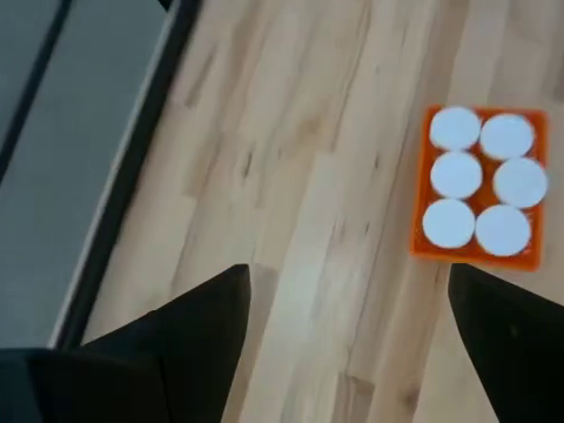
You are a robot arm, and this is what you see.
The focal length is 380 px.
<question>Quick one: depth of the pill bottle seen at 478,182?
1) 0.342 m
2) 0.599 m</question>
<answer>1</answer>
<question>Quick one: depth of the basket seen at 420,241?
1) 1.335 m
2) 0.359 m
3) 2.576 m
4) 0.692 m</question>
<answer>2</answer>
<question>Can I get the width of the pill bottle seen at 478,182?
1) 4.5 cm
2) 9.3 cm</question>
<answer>1</answer>
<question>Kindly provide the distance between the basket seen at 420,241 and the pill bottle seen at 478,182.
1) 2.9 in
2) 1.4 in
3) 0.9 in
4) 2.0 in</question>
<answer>1</answer>
